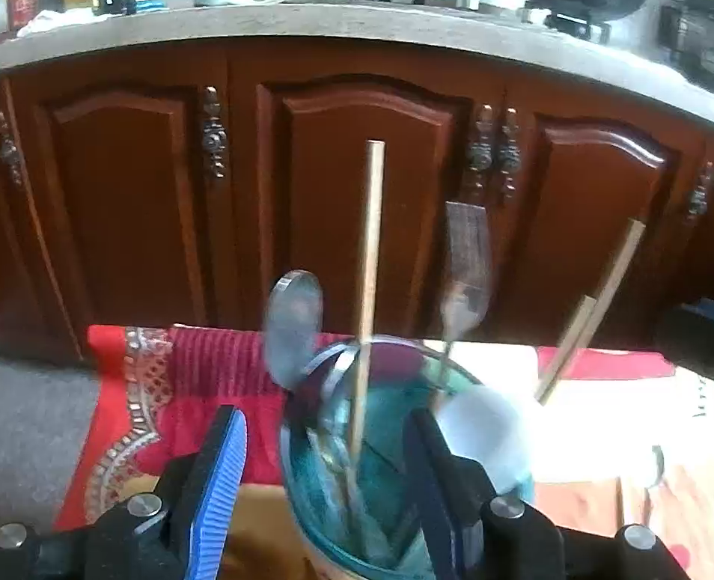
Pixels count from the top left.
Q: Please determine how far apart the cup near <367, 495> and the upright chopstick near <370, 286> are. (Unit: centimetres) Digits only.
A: 10.5
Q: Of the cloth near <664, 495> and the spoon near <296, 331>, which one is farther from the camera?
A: cloth
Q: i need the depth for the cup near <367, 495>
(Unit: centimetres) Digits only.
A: 21.8
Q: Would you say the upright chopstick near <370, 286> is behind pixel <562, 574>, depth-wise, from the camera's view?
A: yes
